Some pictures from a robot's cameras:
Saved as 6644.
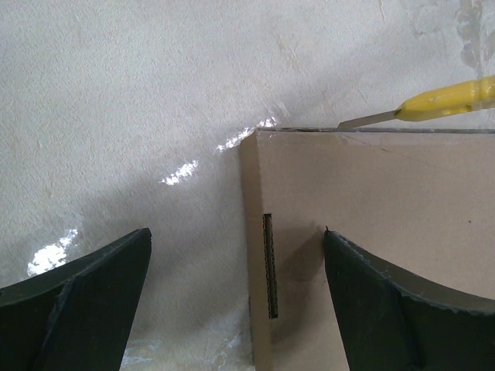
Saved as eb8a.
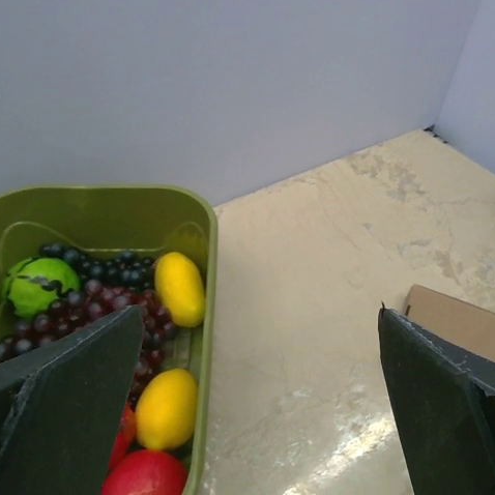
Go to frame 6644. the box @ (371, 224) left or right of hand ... Right.
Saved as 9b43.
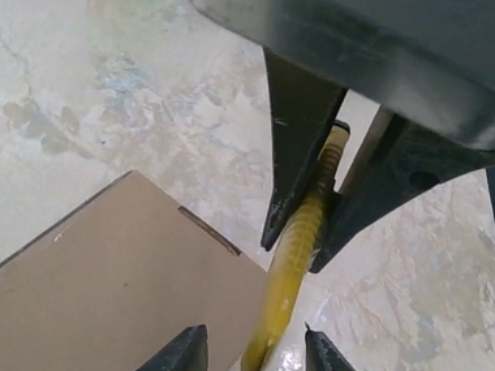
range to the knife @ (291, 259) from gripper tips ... 2.6 cm.
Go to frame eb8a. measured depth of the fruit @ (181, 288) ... 49.3 cm.
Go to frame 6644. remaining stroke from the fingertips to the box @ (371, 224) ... 1.2 cm.
